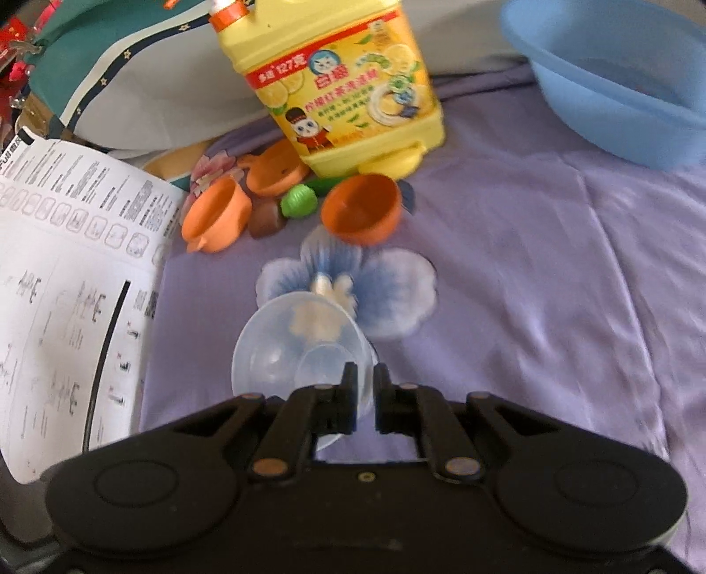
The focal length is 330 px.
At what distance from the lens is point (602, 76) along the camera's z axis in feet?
0.789

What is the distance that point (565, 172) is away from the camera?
0.222 m

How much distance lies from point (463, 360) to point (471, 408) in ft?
0.397

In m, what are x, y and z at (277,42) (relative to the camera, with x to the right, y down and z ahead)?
(-0.066, -0.189, 0.189)

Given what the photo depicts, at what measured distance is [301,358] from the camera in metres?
0.181

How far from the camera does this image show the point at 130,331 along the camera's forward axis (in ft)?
1.203

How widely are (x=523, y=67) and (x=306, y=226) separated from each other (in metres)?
0.309

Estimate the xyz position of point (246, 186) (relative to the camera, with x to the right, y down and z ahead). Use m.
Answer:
(-0.151, -0.134, 0.385)

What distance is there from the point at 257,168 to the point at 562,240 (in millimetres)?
347

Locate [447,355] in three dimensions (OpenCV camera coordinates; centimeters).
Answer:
(5.3, 4.1, 20.5)

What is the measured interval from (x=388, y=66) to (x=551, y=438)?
26.4cm

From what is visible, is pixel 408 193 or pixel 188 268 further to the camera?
pixel 188 268

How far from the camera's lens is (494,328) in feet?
0.654

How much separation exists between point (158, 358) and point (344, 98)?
33.7 cm

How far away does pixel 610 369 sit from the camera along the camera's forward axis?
155 mm

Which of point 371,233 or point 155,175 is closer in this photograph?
point 371,233

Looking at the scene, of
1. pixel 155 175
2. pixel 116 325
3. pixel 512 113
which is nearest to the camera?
pixel 512 113

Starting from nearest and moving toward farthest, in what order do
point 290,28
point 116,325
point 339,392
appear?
point 339,392
point 290,28
point 116,325

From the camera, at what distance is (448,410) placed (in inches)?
3.17

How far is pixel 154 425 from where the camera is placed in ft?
0.928

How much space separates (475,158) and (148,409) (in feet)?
1.417

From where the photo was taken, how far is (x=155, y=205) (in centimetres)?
46.4

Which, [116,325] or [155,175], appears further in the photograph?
[155,175]
